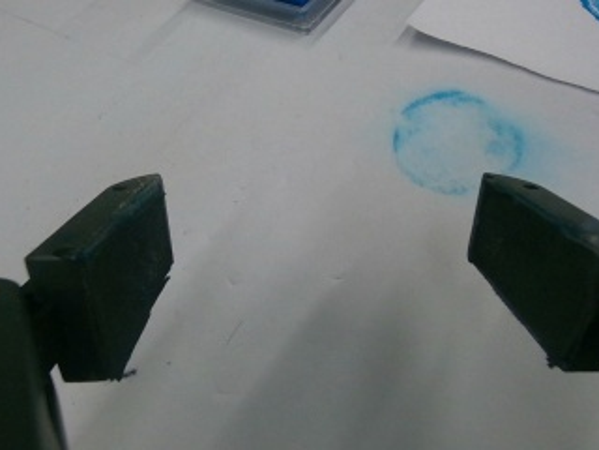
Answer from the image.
- Roughly how far is pixel column 197, row 287 from pixel column 416, row 218 in the actual scene?
A. 8.0 cm
B. 18.5 cm
C. 5.2 cm
D. 12.1 cm
- A
- Tell me how far into the scene the sheet at pixel column 459, row 141 sits, measured from the camera.
A. 26.2 cm
B. 15.0 cm
- B
- How far does pixel column 416, row 218 lie from the point of view of this shot?
A. 13.8 cm
B. 28.2 cm
C. 19.7 cm
D. 40.2 cm
- A
- Could you estimate how far pixel column 519, row 282 is from the camera?
A. 22.7 cm
B. 8.6 cm
C. 36.9 cm
D. 14.0 cm
- B
- Depth estimate for pixel column 367, row 89, please.
A. 9.5 cm
B. 17.3 cm
- B
- How much further away from here is pixel column 506, row 158 than pixel column 517, row 184?
A. 9.2 cm
B. 5.2 cm
- B
- Can you tell how far pixel column 321, row 289 is from the camera?
A. 22.5 cm
B. 13.3 cm
- B
